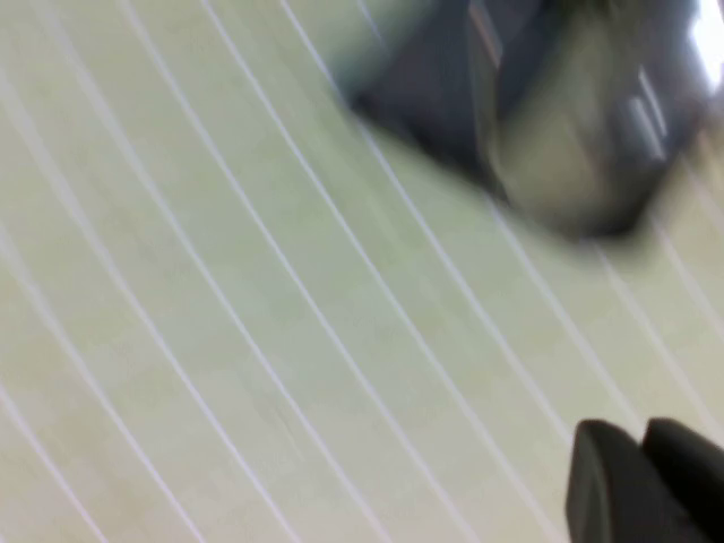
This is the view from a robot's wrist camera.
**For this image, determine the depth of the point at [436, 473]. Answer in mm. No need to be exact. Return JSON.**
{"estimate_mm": 393}

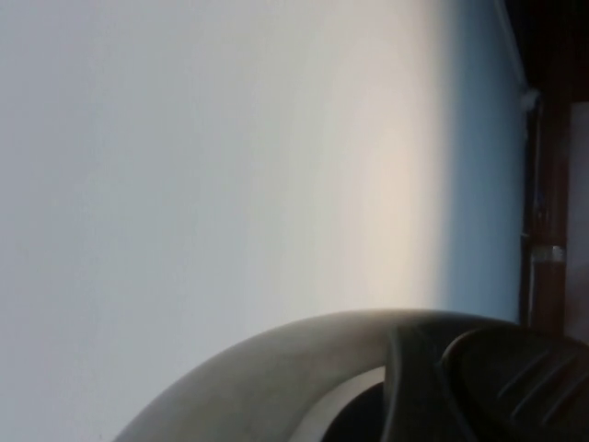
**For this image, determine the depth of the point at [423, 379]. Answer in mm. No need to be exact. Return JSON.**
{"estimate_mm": 89}

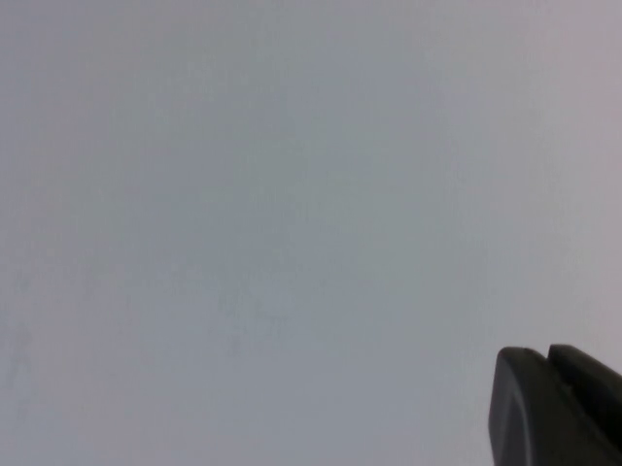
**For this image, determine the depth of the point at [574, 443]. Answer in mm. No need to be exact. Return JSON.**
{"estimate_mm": 77}

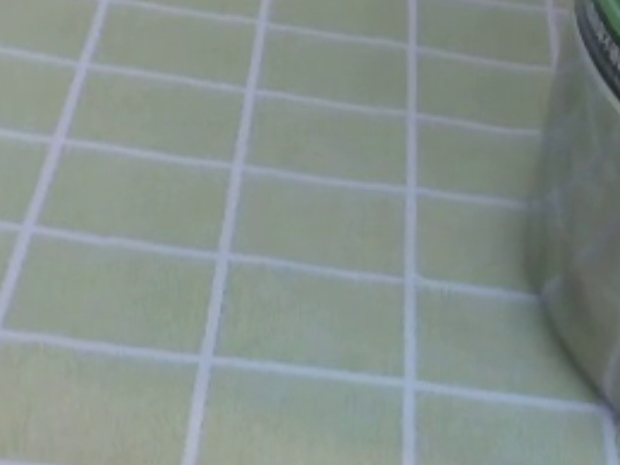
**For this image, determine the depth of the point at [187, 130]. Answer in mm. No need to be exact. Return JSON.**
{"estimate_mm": 460}

